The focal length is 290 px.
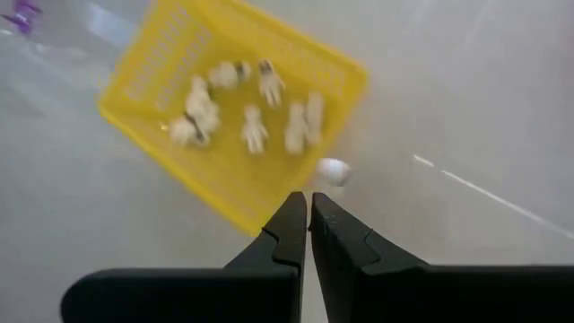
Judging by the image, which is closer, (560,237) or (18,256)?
(560,237)

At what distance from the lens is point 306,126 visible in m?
0.204

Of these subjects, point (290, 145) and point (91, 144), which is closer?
point (290, 145)

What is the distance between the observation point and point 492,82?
0.619 feet

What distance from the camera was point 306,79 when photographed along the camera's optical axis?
0.211 metres

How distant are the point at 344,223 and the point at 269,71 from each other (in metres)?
0.162

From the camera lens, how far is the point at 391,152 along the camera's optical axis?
0.201m

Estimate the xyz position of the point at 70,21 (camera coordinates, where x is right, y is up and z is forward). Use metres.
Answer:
(-0.219, 0.141, 0.294)

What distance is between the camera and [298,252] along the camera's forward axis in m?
0.065

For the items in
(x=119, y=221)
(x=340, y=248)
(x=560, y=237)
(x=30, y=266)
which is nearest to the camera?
(x=340, y=248)

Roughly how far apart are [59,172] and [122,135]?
0.079m

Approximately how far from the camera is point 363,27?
0.214 metres

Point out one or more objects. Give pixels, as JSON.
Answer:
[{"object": "small white trinket", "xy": [332, 170]}]

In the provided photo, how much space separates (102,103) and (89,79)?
110 millimetres

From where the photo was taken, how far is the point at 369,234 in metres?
0.074

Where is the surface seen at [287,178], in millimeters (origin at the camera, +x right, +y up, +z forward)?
(1, -14, 212)

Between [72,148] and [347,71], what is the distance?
0.267 meters

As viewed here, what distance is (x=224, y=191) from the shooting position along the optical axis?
0.186m
